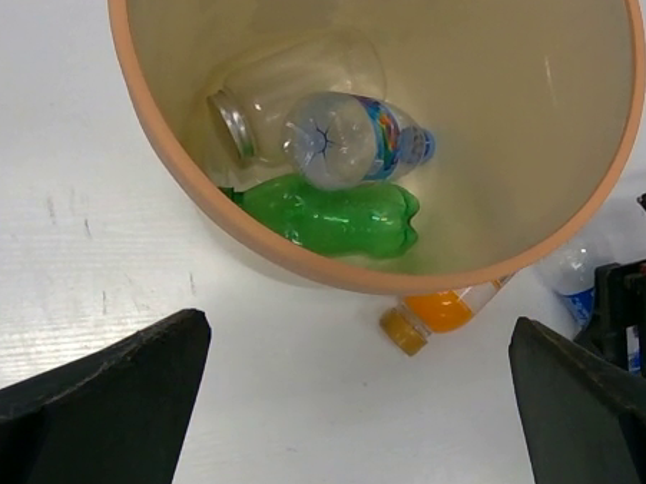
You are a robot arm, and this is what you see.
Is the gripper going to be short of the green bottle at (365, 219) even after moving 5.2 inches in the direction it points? yes
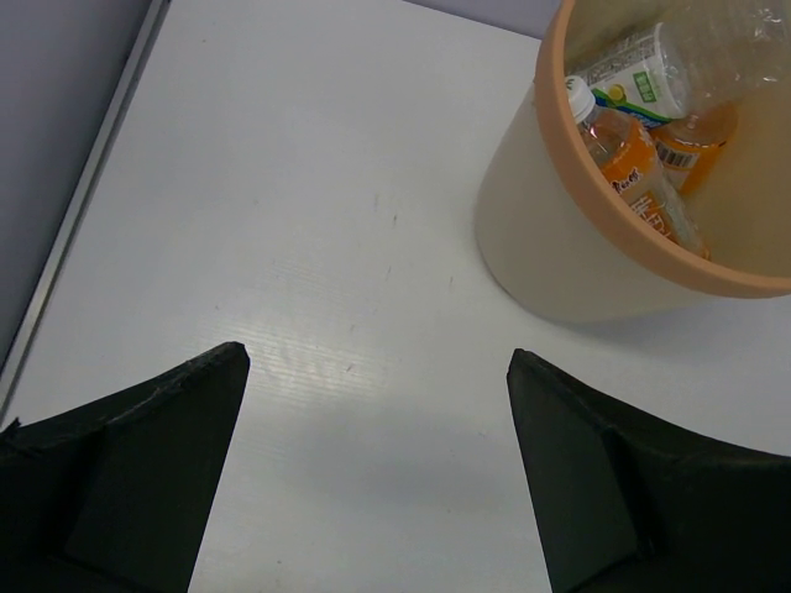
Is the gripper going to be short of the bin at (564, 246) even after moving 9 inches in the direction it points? no
